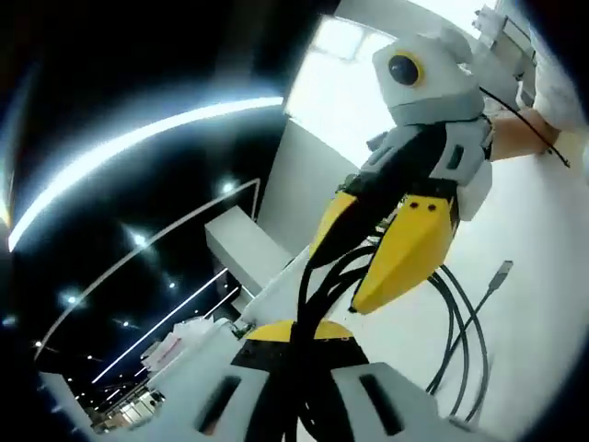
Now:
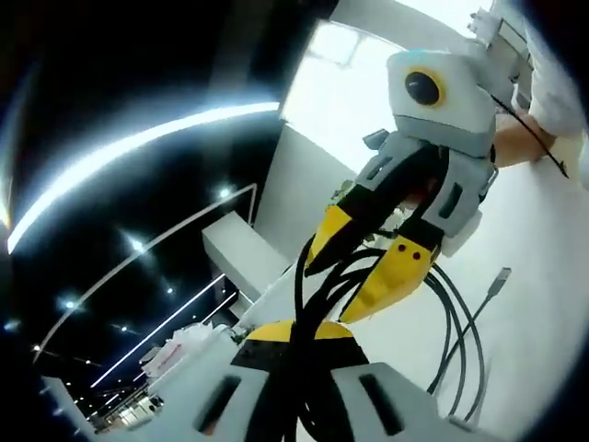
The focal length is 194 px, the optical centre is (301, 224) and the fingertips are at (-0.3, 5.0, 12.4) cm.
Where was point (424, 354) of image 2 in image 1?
[426, 351]
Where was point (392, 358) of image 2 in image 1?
[392, 358]
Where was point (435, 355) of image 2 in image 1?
[436, 354]
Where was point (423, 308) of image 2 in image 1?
[424, 305]
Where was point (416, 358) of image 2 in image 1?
[417, 355]
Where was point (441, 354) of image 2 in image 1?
[443, 352]
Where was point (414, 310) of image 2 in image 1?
[415, 308]
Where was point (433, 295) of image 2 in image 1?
[435, 292]
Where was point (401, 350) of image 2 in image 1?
[401, 350]
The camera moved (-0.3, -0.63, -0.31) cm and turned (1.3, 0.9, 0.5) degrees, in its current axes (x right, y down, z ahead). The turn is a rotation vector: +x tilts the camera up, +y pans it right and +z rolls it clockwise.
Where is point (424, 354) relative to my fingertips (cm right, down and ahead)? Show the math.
Same point in image 1: (426, 351)
Lens distortion: too large to triangulate
Depth by eye ≈ 16.7 cm
Right of the camera ≈ 15.7 cm
Down from the camera ≈ 16.5 cm
Offset = (right, down, depth) − fingertips = (15.7, 16.5, 16.7) − (-0.3, 5.0, 12.4) = (16.0, 11.5, 4.3) cm
Would the fingertips close on that exact spot? no
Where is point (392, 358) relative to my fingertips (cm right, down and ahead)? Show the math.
Same point in image 1: (392, 358)
Lens distortion: too large to triangulate
Depth by eye ≈ 21.5 cm
Right of the camera ≈ 13.7 cm
Down from the camera ≈ 20.1 cm
Offset = (right, down, depth) − fingertips = (13.7, 20.1, 21.5) − (-0.3, 5.0, 12.4) = (14.0, 15.1, 9.1) cm
Would the fingertips close on that exact spot? no
